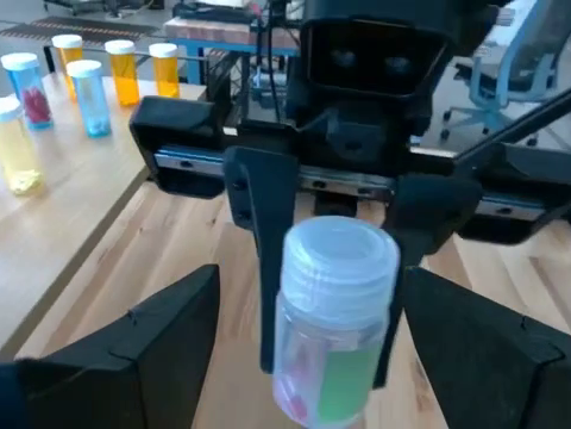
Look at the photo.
Let's figure out how wide the cap seen at (342, 254) is.
Roughly 3.0 cm.
Hey, which is nearer the camera, the cap seen at (342, 254) or the blue bottle seen at (85, 69)?
The cap.
